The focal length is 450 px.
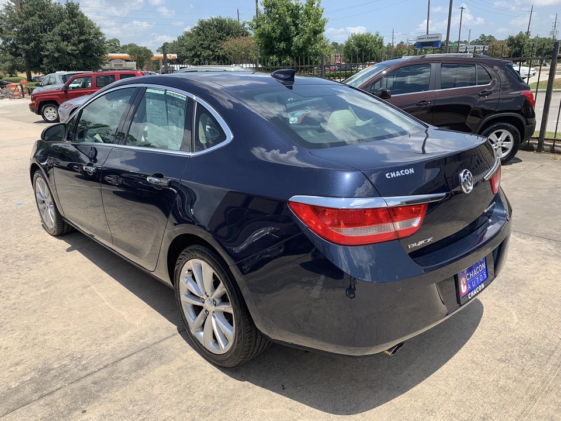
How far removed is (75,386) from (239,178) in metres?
1.51

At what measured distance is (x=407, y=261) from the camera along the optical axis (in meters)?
2.06

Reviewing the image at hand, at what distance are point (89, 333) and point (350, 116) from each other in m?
2.28

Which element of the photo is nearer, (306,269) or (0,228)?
(306,269)

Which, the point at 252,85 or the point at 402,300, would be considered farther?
the point at 252,85

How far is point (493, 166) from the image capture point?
2652 mm

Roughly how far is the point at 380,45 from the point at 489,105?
40067mm

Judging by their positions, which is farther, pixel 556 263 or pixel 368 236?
pixel 556 263

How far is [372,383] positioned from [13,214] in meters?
5.09

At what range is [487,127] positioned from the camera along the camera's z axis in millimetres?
7391

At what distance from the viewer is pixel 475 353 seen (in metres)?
2.73

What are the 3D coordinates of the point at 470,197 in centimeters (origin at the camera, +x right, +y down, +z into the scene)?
(100, -7, 237)

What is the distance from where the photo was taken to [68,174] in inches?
154

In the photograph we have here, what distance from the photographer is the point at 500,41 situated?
4656 centimetres

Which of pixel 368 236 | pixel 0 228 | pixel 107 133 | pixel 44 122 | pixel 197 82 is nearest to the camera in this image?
pixel 368 236

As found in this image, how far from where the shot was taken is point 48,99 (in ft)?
55.8

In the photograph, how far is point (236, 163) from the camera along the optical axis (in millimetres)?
2408

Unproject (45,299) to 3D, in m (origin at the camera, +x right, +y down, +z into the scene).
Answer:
(-1.84, 0.70, 3.54)

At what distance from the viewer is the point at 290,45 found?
88.1 ft

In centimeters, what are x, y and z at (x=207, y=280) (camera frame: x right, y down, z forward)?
(-42, 40, 256)

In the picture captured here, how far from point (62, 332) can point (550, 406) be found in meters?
2.97

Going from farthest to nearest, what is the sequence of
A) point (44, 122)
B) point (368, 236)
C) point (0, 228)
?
1. point (44, 122)
2. point (0, 228)
3. point (368, 236)

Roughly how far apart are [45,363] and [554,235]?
14.9 ft
